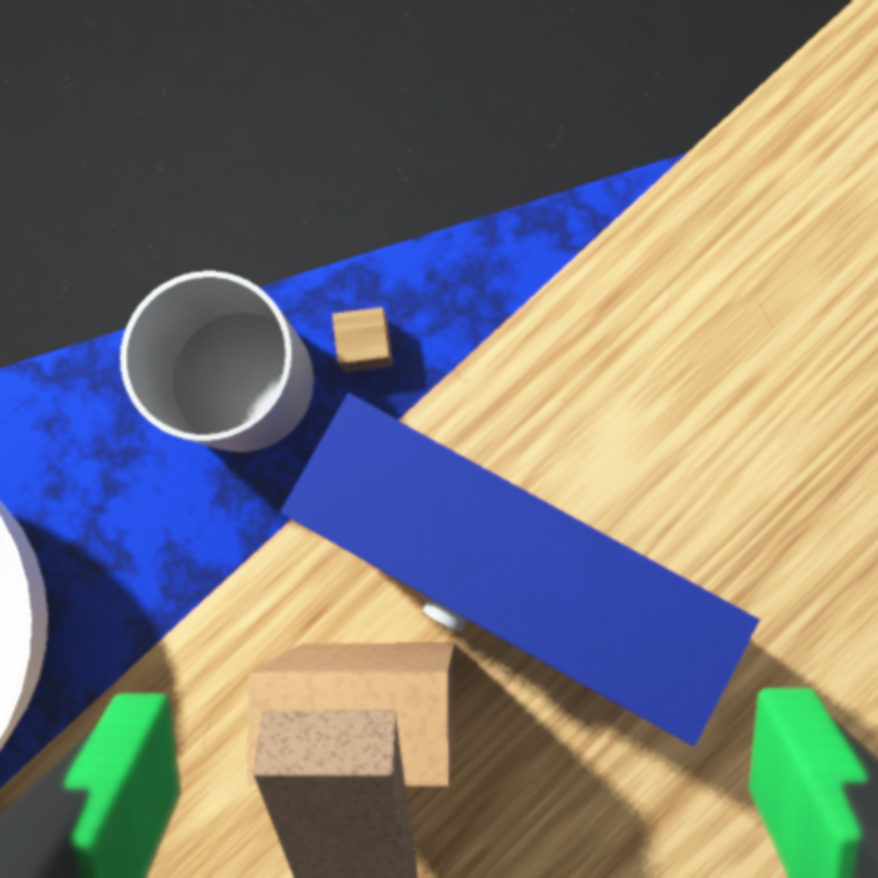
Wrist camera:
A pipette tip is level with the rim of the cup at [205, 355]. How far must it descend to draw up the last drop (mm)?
66

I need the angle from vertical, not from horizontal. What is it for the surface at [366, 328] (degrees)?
90

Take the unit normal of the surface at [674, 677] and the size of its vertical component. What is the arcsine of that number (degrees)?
90

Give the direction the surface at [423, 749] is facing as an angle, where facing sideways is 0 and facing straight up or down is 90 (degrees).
90

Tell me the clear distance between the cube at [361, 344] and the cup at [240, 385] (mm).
16

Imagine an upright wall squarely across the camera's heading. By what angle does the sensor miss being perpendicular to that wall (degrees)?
7

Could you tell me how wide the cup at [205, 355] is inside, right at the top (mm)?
75

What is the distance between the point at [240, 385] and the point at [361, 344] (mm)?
72

